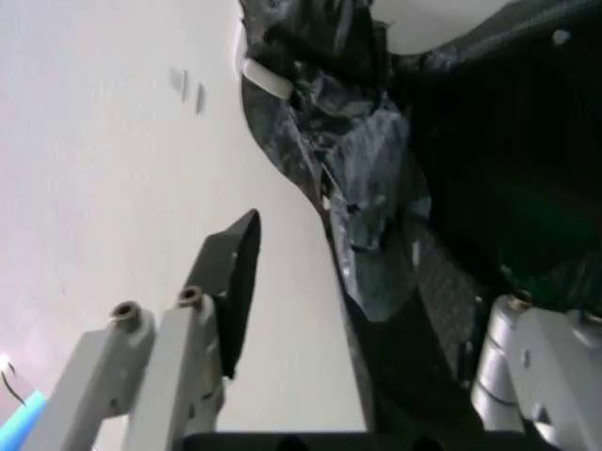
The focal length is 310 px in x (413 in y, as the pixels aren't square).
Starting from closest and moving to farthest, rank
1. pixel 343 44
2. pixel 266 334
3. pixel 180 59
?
pixel 343 44 < pixel 180 59 < pixel 266 334

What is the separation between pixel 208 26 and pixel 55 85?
0.180m

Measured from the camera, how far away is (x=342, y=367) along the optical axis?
24.3 cm

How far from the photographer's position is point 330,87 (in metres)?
0.125

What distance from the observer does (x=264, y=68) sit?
13.1cm

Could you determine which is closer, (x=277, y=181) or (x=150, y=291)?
(x=277, y=181)

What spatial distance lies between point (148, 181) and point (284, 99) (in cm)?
18.0

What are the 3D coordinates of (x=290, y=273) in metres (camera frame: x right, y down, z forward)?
(-0.005, 0.025, 0.231)

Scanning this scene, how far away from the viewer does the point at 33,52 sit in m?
0.263

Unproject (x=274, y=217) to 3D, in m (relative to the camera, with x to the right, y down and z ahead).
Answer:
(-0.017, -0.007, 0.218)

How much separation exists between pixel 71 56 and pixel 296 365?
269mm

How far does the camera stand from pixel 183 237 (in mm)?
270

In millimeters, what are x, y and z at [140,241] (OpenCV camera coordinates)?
(-155, 9, 301)

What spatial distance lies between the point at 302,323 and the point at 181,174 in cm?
13.2

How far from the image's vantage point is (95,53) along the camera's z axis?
0.233 meters

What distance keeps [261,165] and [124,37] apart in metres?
0.122

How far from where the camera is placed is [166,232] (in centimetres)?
27.8

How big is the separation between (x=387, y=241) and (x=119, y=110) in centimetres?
22.8

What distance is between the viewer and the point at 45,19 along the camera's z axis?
9.54 inches

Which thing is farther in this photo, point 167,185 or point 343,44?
point 167,185

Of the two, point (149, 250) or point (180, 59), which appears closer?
point (180, 59)

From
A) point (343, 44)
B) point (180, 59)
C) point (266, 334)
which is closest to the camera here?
point (343, 44)

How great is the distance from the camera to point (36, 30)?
0.825 feet
